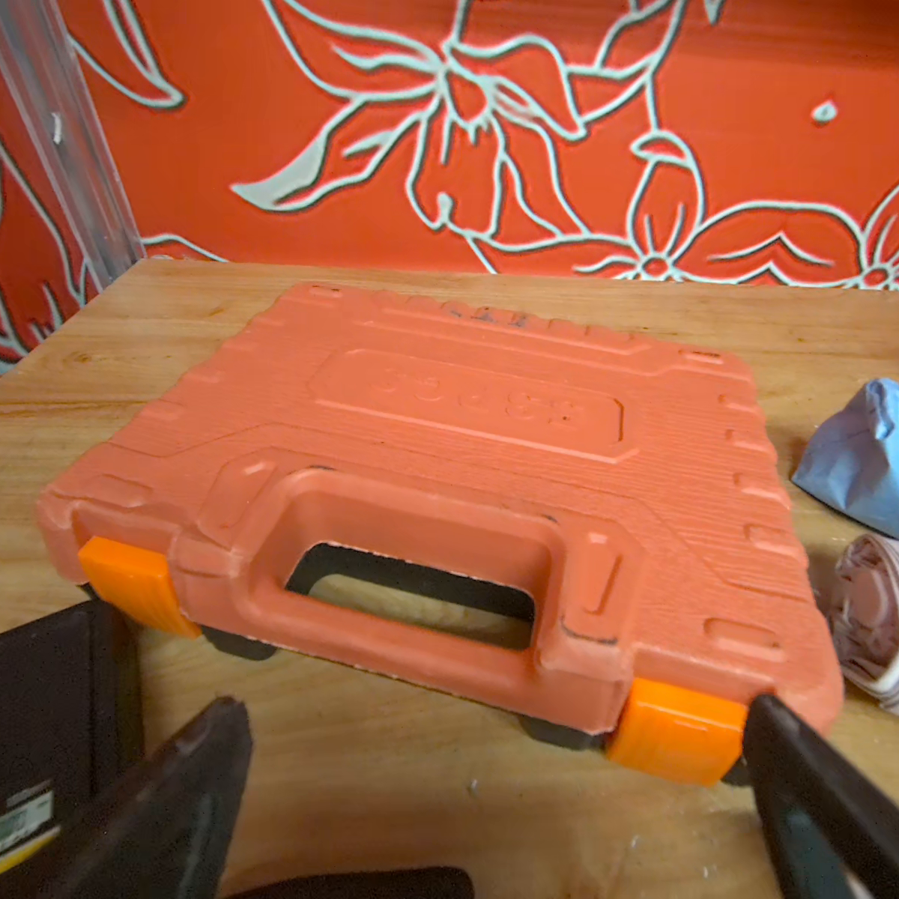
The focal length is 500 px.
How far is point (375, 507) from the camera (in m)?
0.177
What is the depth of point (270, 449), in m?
0.193
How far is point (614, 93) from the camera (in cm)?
41.2
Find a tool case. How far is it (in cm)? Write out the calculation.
Location: (428, 435)
Edges: (144, 408), (808, 599)
Span in pixels = √((808 - 144)² + (599 - 408)²) = 691 px
Physical span ≈ 25.6 cm
Depth = focal length × physical span / span in pixels = 500 × 25.6 / 691 = 18.5 cm
